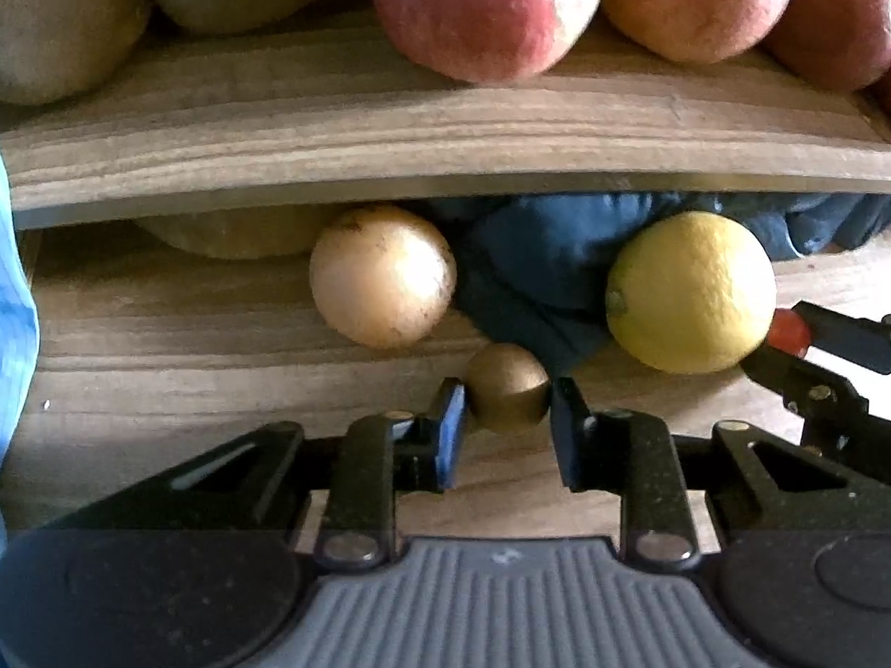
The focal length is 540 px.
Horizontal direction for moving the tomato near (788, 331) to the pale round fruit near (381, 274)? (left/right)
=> left
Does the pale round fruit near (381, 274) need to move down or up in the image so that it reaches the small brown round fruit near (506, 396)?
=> down
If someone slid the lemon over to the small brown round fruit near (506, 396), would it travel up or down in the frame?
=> down
